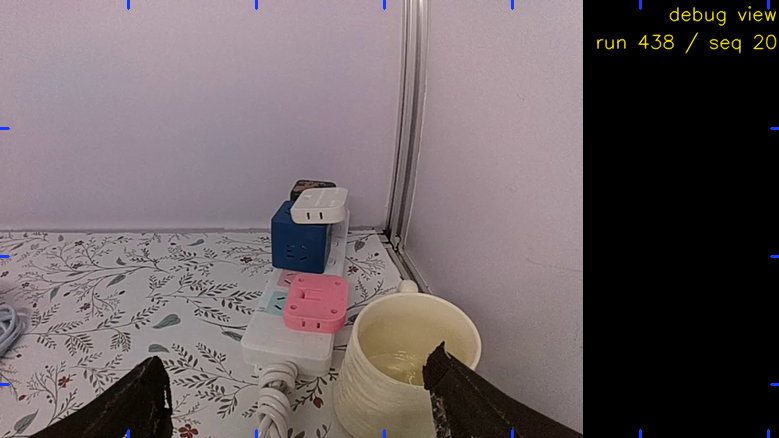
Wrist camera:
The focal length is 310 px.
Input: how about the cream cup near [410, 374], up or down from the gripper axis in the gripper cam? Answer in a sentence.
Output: Aiming the end effector at the cream cup near [410, 374] requires, in the camera image, a move down.
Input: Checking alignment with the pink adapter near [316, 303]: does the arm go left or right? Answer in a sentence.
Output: Horizontally, the pink adapter near [316, 303] is offset from the gripper to the right.
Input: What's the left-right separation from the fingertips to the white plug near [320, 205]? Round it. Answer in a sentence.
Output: Measured left/right from the fingertips, the white plug near [320, 205] sits 0.03 meters right.
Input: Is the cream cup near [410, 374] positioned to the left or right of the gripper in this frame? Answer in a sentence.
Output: The cream cup near [410, 374] lies to the gripper's right.
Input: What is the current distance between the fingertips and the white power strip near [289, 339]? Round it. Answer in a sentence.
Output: Distance from the claw tips to the white power strip near [289, 339] is estimated at 0.17 meters.
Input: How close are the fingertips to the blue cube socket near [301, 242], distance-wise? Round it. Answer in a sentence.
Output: The distance separating the blue cube socket near [301, 242] from the fingertips is 0.23 meters.
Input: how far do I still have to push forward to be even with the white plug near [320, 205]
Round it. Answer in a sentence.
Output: Moving straight along its axis, the tool tip reaches the level of the white plug near [320, 205] after 0.22 meters.
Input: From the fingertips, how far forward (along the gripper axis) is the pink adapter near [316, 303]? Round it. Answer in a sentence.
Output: Ignoring sideways offset, the pink adapter near [316, 303] is ahead of the fingertips along the tool axis by 0.15 meters.
